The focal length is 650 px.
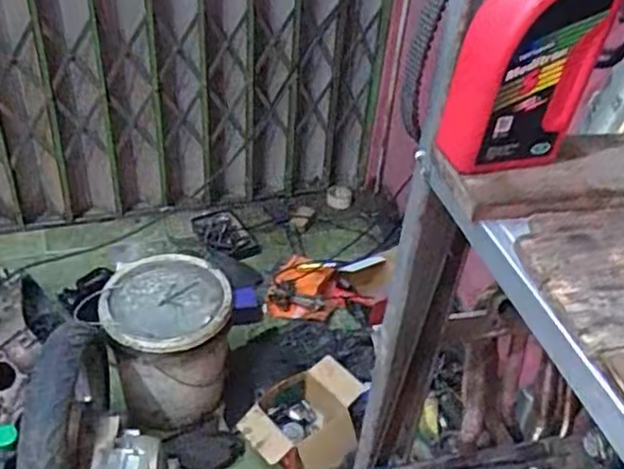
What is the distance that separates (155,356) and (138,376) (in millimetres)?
93

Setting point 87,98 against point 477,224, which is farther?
point 87,98

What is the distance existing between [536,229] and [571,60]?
0.14 metres

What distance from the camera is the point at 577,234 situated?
552mm

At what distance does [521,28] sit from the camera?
506 mm

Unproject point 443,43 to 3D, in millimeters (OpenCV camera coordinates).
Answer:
(121, -176, 599)

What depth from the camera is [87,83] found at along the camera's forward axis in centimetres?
188.9

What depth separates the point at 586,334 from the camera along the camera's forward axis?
18.41 inches

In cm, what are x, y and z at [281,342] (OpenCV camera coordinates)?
(-8.2, 28.9, 174.4)

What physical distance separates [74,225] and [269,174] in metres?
0.67

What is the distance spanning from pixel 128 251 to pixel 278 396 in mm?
748

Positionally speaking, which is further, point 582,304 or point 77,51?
point 77,51

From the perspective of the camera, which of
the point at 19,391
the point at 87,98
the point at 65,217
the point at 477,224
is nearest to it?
the point at 477,224

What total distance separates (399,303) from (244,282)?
1312 millimetres

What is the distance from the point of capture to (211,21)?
5.940 ft

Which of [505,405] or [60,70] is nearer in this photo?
[505,405]

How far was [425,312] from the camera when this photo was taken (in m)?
0.79

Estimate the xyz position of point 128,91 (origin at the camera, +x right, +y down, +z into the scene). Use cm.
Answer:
(-54.3, -42.3, 192.6)

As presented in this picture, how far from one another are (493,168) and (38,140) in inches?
69.72

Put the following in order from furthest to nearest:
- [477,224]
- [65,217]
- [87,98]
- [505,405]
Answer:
[65,217]
[87,98]
[505,405]
[477,224]

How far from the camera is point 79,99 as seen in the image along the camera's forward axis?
194.0 cm

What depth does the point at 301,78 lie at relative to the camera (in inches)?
76.03

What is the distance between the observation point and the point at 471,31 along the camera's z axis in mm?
537
